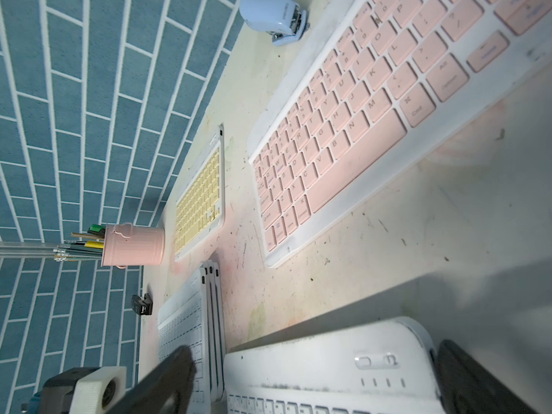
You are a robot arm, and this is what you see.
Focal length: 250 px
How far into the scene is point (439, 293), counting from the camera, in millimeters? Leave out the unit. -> 107
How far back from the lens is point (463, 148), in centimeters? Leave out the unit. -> 10.5
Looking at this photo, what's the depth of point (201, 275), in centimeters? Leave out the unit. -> 31.7
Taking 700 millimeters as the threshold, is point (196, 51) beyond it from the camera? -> no
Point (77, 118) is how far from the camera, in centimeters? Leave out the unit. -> 50.3
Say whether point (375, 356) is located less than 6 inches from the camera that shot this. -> yes
